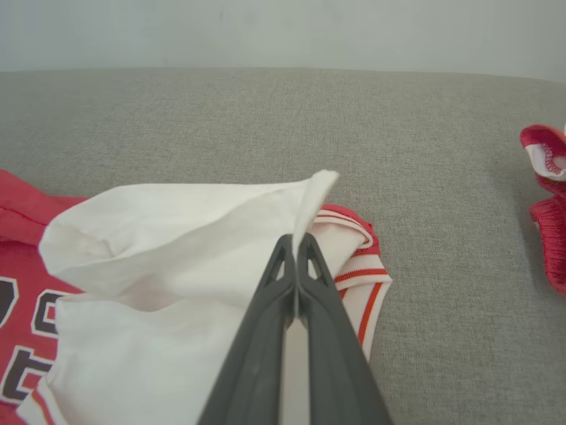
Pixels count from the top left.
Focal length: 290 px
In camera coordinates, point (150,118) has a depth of 283mm.
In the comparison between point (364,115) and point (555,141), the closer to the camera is point (555,141).
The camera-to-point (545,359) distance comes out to 134mm.
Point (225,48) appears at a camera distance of 513mm.
